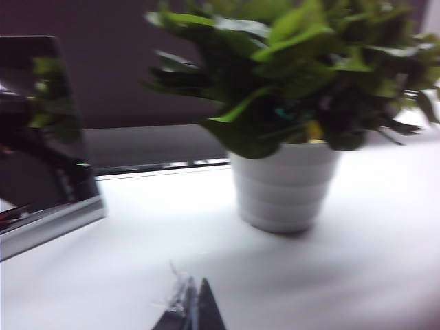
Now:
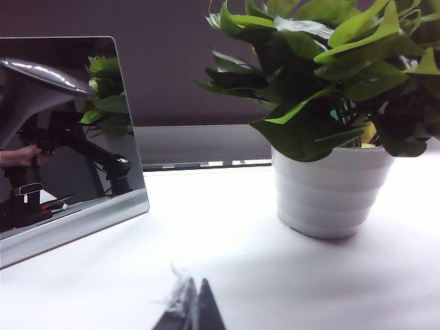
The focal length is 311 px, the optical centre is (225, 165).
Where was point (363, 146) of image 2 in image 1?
[309, 141]
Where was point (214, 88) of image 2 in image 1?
[159, 87]
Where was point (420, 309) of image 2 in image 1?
[370, 296]
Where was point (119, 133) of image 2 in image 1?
[73, 136]
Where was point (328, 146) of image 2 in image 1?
[272, 142]
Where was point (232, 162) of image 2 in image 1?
[194, 162]
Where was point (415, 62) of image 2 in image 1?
[345, 59]
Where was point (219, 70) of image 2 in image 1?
[165, 69]
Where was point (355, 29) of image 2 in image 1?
[290, 28]
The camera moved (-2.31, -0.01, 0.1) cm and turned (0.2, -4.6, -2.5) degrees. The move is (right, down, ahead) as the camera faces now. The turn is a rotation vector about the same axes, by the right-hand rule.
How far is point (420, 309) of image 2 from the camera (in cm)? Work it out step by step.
In image 1: (370, 296)
Lens distortion: small
With the camera's turn undone = (370, 296) rotated by (-0.2, 4.6, 2.5) degrees = (396, 310)
Disparity in x = 396 − 420 = -24 px
Pixels from centre = 396 − 225 = 171 px
Depth = (focal length × move right − pixels from centre × move ahead) / disparity = (311 × (-2.31) − 171 × 0.1) / (-24) = (-718.41 − 17.1) / (-24) = -735.51 / (-24) = 30.6 cm
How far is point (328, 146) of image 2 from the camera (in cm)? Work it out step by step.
In image 1: (272, 142)
Lens distortion: small
With the camera's turn undone = (272, 142) rotated by (-0.2, 4.6, 2.5) degrees = (299, 145)
Disparity in x = 299 − 328 = -29 px
Pixels from centre = 299 − 225 = 74 px
Depth = (focal length × move right − pixels from centre × move ahead) / disparity = (311 × (-2.31) − 74 × 0.1) / (-29) = (-718.41 − 7.4) / (-29) = -725.81 / (-29) = 25.0 cm
